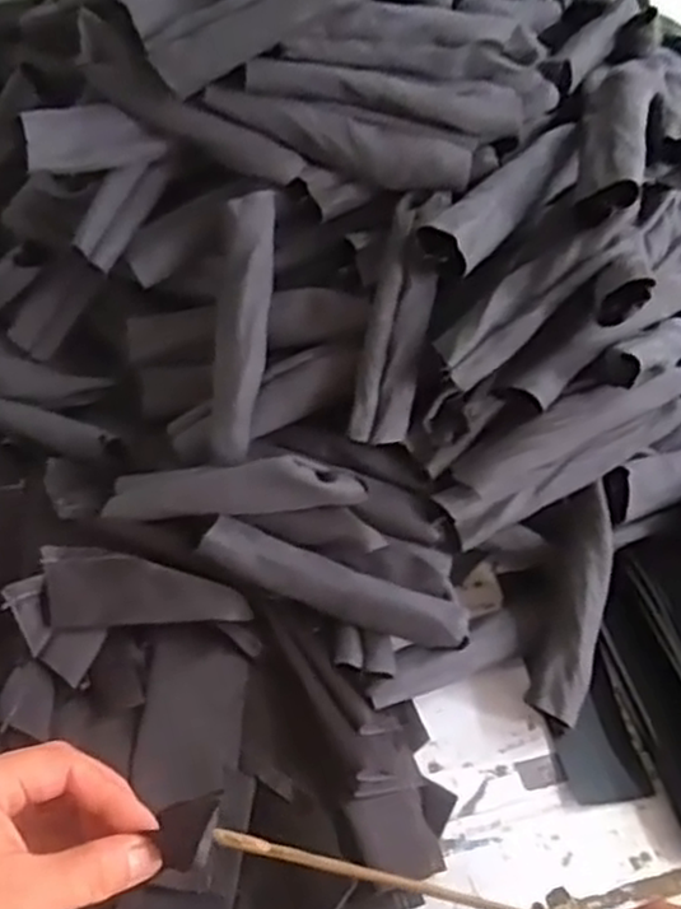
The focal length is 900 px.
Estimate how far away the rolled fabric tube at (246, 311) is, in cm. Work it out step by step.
Endpoints: (255, 191), (228, 464)
Real size ≈ 15.7 cm
Apparent size = √((255 − 228)² + (464 − 191)²) = 274 px
Depth = focal length × real size / apparent size = 900 × 15.7 / 274 = 51.6 cm
